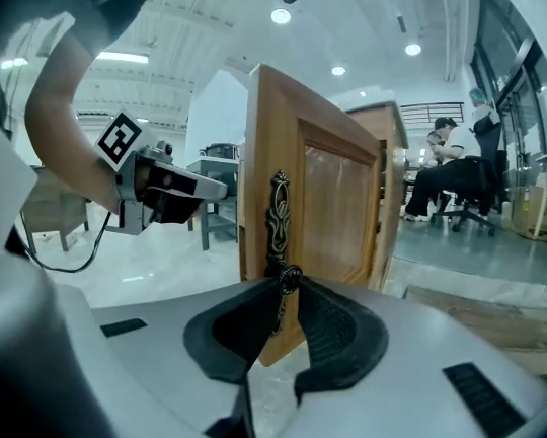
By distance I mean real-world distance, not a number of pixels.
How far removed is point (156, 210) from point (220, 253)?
1117 millimetres

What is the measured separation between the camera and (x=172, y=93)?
2.737 m

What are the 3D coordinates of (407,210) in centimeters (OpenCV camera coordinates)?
(138.2, -5.2, 123.9)

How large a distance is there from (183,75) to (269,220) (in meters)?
4.118

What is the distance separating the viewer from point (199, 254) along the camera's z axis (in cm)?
119.7

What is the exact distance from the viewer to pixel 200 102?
256.7cm

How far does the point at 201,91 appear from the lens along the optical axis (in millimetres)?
2494

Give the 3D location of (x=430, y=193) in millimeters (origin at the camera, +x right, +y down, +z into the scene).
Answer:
(1491, -203, 1016)

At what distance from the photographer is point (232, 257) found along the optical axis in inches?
46.53

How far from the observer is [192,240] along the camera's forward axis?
1.464 metres

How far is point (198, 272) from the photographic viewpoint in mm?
970

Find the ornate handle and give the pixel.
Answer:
(281, 213)

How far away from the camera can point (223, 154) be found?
265.2 cm
